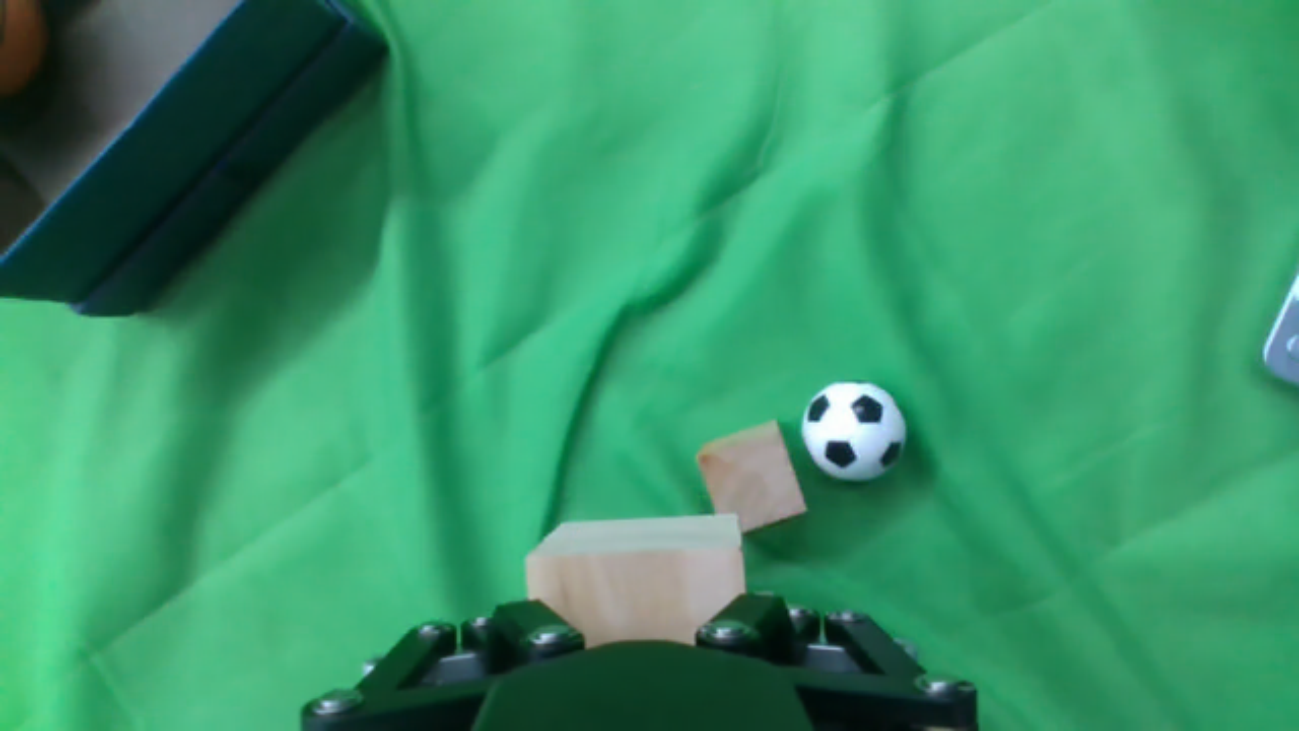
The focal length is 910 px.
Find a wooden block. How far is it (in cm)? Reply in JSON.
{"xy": [745, 468], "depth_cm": 32.6}
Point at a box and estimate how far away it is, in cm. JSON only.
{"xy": [187, 90], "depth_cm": 30.3}
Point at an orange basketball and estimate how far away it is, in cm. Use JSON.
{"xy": [25, 37], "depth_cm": 34.9}
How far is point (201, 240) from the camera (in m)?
0.366
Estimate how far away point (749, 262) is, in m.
0.343
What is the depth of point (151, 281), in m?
0.361
